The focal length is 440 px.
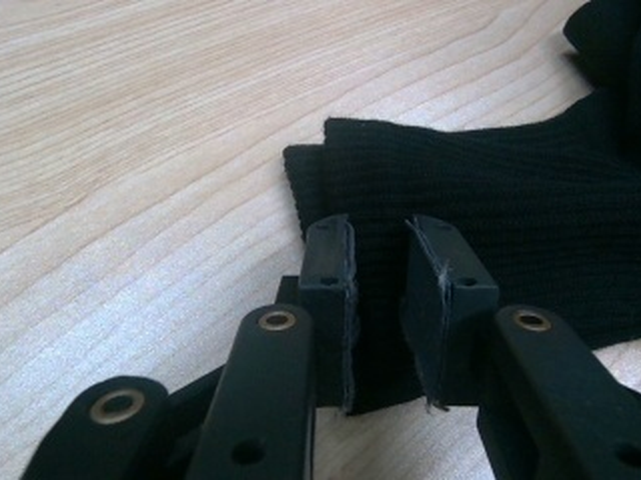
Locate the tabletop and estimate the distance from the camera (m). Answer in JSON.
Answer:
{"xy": [93, 129], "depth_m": 0.138}

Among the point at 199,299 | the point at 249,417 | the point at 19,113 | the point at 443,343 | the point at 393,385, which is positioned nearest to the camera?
the point at 249,417

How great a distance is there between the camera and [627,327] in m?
0.10

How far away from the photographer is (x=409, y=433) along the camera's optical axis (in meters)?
0.10

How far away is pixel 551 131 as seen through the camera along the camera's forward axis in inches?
5.38

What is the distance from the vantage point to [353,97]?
14.8 centimetres

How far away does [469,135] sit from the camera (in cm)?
13.5

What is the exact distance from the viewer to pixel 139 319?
0.370 ft

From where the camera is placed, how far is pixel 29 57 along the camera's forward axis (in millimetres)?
150

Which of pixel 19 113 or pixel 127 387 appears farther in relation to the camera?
pixel 19 113

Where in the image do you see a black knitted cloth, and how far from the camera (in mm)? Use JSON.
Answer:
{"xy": [555, 221], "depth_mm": 106}

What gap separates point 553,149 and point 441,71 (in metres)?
0.05

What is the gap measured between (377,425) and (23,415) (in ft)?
0.27

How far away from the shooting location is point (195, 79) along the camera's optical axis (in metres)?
0.15

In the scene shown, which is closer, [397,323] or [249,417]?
[249,417]

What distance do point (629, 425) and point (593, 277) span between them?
6.6 centimetres

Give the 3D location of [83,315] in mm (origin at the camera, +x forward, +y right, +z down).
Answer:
(113, -60, 19)

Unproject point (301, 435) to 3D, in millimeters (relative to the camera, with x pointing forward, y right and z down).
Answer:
(49, -2, 22)

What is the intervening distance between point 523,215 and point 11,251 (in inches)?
5.33
